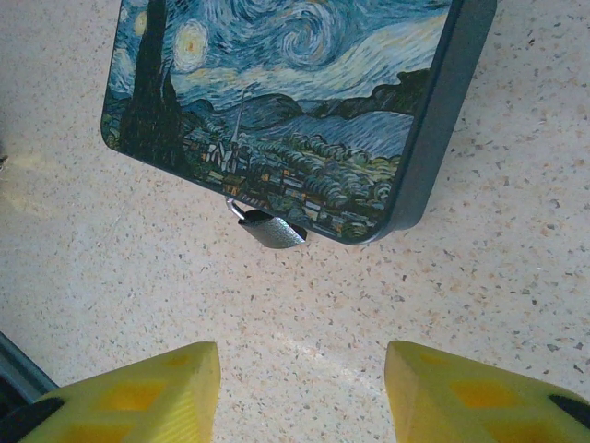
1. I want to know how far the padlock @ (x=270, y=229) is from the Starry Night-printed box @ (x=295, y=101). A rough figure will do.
approx. 9 centimetres
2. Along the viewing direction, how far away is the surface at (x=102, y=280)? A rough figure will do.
approx. 33 centimetres
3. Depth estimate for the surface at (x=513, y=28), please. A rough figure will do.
approx. 17 centimetres
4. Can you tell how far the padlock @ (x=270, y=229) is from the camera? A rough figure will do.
approx. 21 centimetres
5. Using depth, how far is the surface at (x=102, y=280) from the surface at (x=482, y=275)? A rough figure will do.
approx. 31 centimetres
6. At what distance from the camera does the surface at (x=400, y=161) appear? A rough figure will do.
approx. 12 centimetres
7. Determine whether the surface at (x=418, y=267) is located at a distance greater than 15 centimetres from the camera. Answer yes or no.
yes
